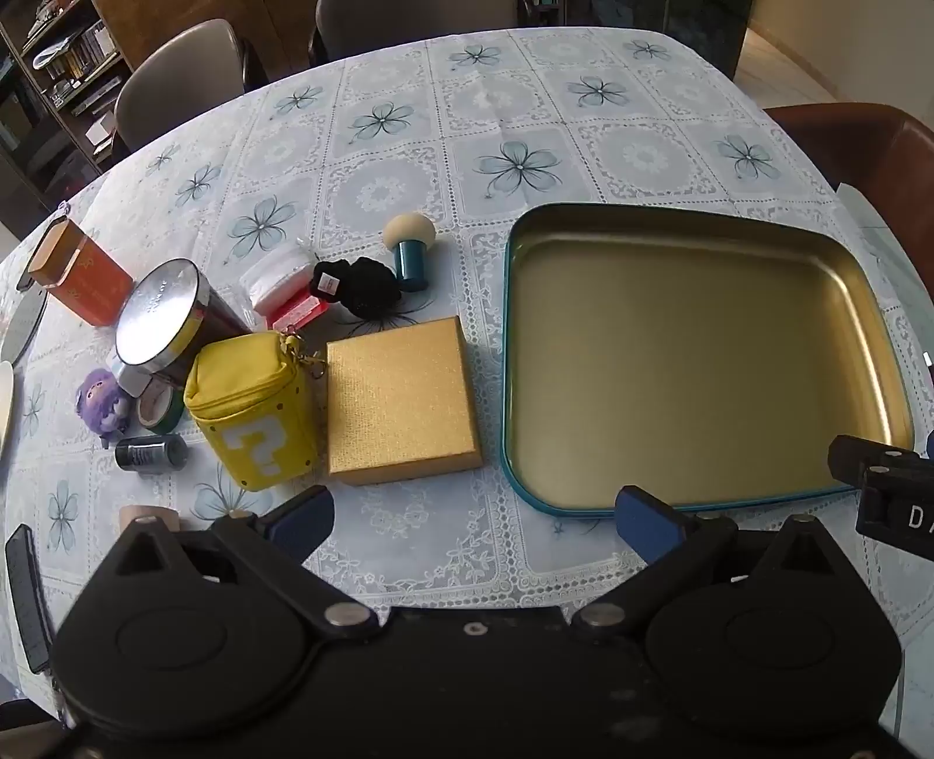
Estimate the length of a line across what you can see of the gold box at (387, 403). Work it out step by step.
Actual size ~ 8.6 cm
Endpoints: (327, 413), (471, 391)
Size in pixels = sqrt((471 - 327)**2 + (413 - 391)**2) = 146 px
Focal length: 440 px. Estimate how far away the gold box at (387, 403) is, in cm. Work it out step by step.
Distance from the camera = focal length * actual size / size in pixels = 440 * 8.6 / 146 = 25.9 cm
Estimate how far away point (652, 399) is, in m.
0.263
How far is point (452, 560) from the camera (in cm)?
24.1
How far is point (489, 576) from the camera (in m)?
0.235
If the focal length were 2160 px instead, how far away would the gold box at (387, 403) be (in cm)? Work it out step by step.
Distance from the camera = focal length * actual size / size in pixels = 2160 * 8.6 / 146 = 127.2 cm
